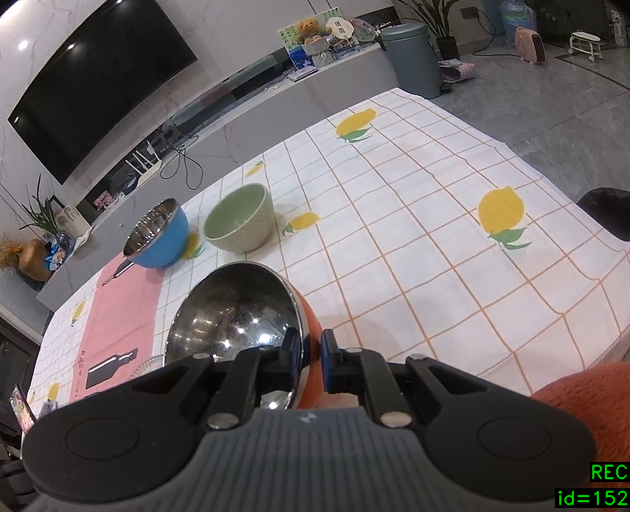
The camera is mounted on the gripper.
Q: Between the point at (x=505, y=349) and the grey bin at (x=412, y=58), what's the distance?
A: Around 1.413 metres.
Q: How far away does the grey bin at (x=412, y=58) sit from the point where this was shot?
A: Around 1.079 metres.
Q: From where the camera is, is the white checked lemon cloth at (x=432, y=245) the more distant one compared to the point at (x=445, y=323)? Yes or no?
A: Yes.
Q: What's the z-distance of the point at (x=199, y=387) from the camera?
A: Around 0.073 metres.
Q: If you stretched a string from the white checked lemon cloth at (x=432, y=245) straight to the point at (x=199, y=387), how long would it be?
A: Around 0.239 metres.
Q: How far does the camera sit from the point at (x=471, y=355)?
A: Around 0.183 metres.
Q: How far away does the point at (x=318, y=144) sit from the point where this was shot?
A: Around 0.478 metres.
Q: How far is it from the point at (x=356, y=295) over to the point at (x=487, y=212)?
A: Around 0.153 metres.
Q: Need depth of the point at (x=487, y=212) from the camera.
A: Around 0.248 metres.
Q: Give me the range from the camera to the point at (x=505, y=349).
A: Around 0.172 metres.
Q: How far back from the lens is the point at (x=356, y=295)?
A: Around 0.263 metres.
